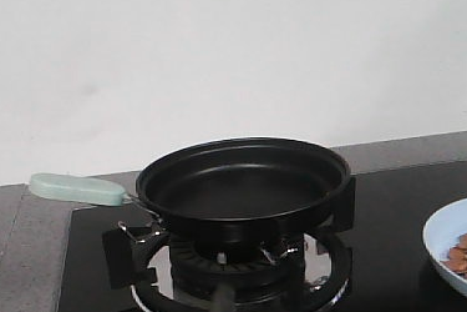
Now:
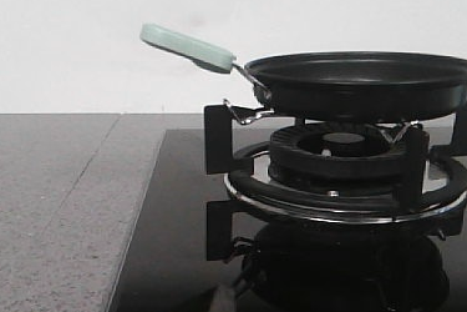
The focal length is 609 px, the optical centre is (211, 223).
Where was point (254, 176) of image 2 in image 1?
[158, 285]
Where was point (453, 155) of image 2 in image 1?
[336, 231]
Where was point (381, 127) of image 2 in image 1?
[264, 250]
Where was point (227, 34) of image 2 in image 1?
[120, 99]
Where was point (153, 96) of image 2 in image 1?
[55, 164]
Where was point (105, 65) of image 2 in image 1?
[1, 141]
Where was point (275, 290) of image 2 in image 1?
out of view
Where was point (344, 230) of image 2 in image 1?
out of view
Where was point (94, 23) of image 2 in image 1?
out of view
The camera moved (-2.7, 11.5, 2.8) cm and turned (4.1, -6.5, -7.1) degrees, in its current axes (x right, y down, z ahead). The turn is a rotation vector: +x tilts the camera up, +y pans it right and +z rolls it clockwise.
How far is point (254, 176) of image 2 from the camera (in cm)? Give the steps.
In image 1: (158, 285)
Lens distortion: small
With the camera's turn undone = (158, 285) rotated by (-4.1, 6.5, 7.1) degrees = (217, 326)
Parallax in y = 326 - 176 = 150 px
Pixels from centre = 326 - 223 = 103 px
Depth = (focal length · move down - pixels from centre · move ahead) / parallax = (609 · 11.5 - 103 · 2.8) / 150 = (7003.5 - 288.4) / 150 = 6715.1 / 150 = 44.8 cm
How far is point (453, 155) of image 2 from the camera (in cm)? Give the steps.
In image 1: (336, 231)
Lens distortion: small
With the camera's turn undone = (336, 231) rotated by (-4.1, 6.5, 7.1) degrees = (406, 296)
Parallax in y = 296 - 155 = 141 px
Pixels from centre = 296 - 223 = 73 px
Depth = (focal length · move down - pixels from centre · move ahead) / parallax = (609 · 11.5 - 73 · 2.8) / 141 = (7003.5 - 204.4) / 141 = 6799.1 / 141 = 48.2 cm
